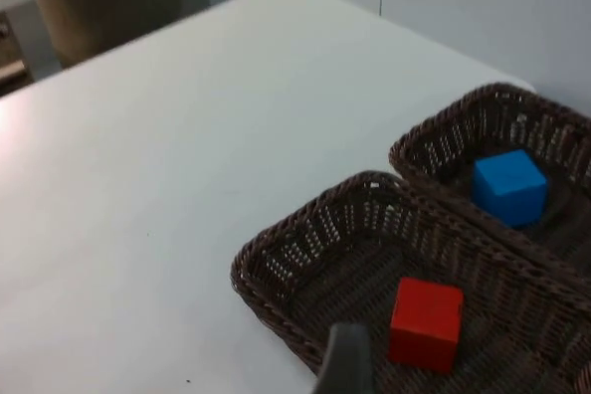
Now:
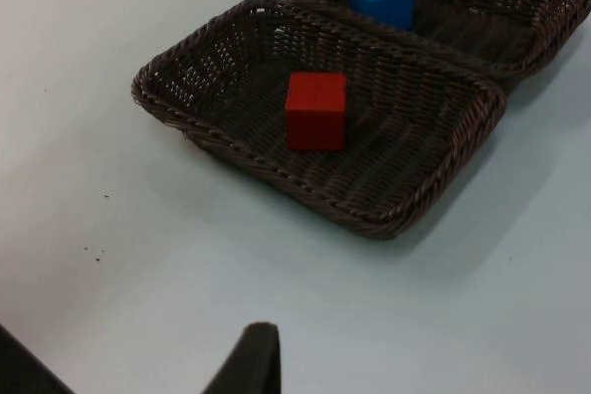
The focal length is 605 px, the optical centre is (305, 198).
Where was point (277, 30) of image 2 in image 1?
[389, 207]
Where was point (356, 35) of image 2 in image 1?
[478, 238]
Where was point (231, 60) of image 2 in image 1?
[336, 234]
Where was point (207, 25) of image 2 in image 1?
[317, 199]
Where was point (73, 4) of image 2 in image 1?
[187, 133]
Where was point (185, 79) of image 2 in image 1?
[287, 255]
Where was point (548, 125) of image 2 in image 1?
out of view
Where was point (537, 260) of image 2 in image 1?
out of view
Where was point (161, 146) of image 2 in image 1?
[251, 324]
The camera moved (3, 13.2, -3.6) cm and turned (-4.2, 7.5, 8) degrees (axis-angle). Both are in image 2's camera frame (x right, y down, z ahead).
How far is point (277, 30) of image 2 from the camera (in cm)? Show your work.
Match in image 1: (389, 207)
Lens distortion: small
With the camera's turn undone = (389, 207) rotated by (4.2, -7.5, -8) degrees = (307, 157)
Disparity in y = 157 - 30 = 127 px
Pixels from centre = 157 - 198 = -41 px
Depth = (focal length * move down - pixels from centre * move ahead) / disparity = (605 * 13.2 - (-41) * (-3.6)) / 127 = (7986 - 147.6) / 127 = 7838.4 / 127 = 61.7 cm
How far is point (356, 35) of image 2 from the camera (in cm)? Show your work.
Match in image 1: (478, 238)
Lens distortion: small
With the camera's turn undone = (478, 238) rotated by (4.2, -7.5, -8) degrees = (396, 175)
Disparity in y = 175 - 35 = 140 px
Pixels from centre = 175 - 198 = -23 px
Depth = (focal length * move down - pixels from centre * move ahead) / disparity = (605 * 13.2 - (-23) * (-3.6)) / 140 = (7986 - 82.8) / 140 = 7903.2 / 140 = 56.5 cm
